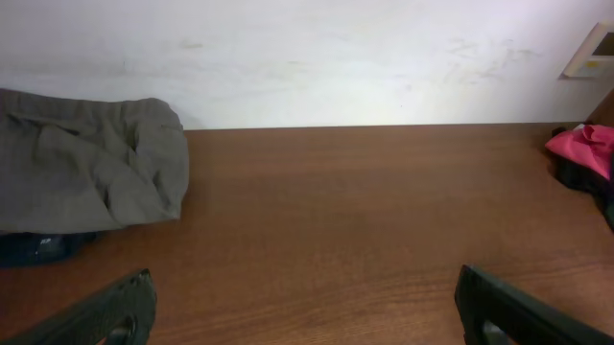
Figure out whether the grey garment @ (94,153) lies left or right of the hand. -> left
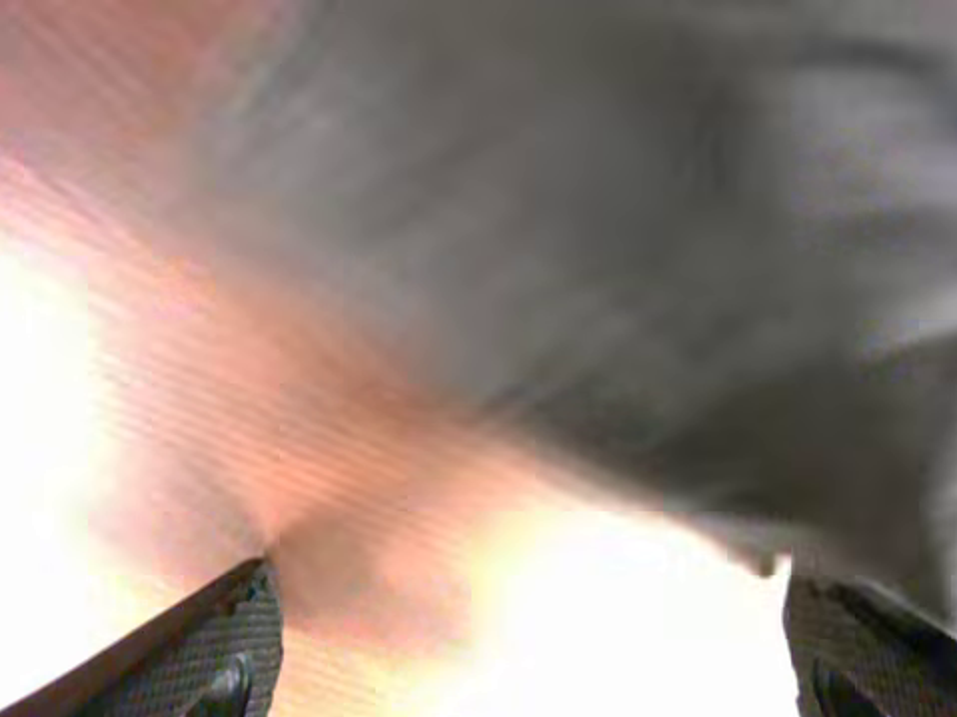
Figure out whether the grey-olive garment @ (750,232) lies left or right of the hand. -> right
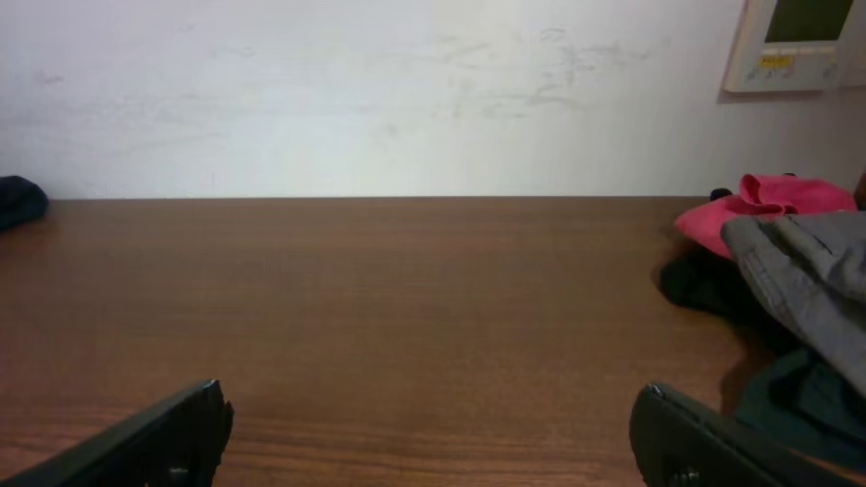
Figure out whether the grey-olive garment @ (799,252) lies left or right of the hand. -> right
